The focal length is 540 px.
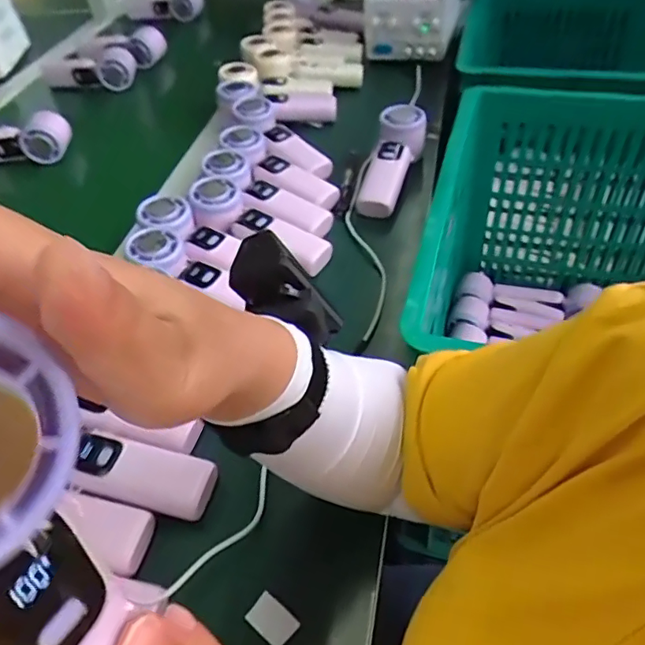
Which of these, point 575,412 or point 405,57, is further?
point 405,57

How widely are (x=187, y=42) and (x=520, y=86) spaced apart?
883 millimetres

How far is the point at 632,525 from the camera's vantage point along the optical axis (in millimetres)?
191

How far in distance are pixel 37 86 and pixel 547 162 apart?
939 millimetres

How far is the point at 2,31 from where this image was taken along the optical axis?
1.024 m

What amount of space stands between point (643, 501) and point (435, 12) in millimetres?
816

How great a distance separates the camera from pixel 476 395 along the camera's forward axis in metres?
0.276

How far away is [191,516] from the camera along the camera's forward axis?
0.377 meters

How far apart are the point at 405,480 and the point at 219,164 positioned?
0.444 metres

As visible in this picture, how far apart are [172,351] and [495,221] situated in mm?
817

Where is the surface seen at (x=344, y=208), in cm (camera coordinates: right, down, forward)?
(2.6, -13.3, 62.9)

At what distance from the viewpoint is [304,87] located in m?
0.826

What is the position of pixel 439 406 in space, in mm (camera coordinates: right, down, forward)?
(63, 45, 292)

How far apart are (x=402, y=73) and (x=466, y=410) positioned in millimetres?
859

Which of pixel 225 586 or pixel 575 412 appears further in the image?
pixel 225 586

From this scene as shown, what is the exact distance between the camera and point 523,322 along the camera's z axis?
0.822 m

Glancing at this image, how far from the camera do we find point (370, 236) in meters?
0.587

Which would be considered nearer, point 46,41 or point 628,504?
point 628,504

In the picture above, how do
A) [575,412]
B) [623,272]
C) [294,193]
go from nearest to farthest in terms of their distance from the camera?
[575,412] → [294,193] → [623,272]

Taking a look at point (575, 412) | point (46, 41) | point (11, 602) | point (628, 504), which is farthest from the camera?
point (46, 41)

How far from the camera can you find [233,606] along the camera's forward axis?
42.3 cm

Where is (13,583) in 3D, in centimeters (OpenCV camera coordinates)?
(-7.6, 6.4, 13.2)

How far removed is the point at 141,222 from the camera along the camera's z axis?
1.820ft
